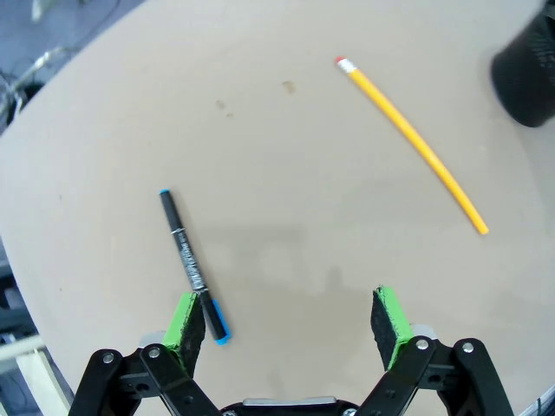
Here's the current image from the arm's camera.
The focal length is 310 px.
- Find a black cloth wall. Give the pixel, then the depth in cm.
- Can't see any black cloth wall.
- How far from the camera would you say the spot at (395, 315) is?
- 11.7 centimetres.
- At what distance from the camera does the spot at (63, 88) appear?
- 27.0 centimetres.
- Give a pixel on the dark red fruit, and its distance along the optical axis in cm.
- No dark red fruit visible.
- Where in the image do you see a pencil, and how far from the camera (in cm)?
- (414, 140), 22.5 centimetres
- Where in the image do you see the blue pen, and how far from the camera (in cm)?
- (189, 264), 23.6 centimetres
